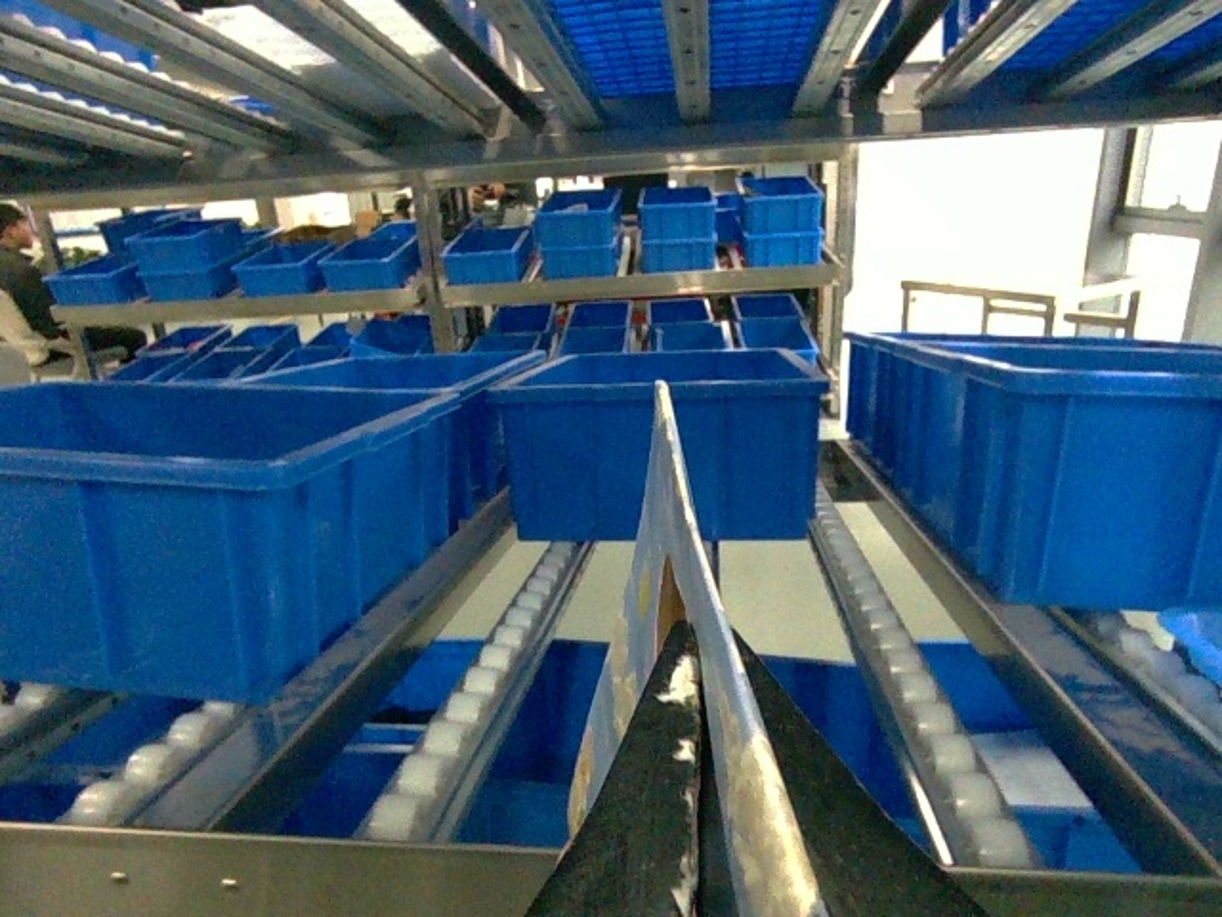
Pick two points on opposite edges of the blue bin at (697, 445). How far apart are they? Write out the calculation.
Actual span ≈ 31.5 cm
Opposite edges: (509, 447), (816, 444)
Apparent span = √((816 − 509)² + (447 − 444)²) = 307 px
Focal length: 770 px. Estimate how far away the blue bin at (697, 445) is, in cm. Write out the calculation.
Depth = focal length × actual span ÷ apparent span = 770 × 31.5 ÷ 307 = 79.0 cm
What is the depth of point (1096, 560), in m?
0.540
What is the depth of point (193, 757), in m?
0.443
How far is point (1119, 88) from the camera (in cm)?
96.6
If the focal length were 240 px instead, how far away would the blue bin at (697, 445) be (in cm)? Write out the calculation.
Depth = focal length × actual span ÷ apparent span = 240 × 31.5 ÷ 307 = 24.6 cm
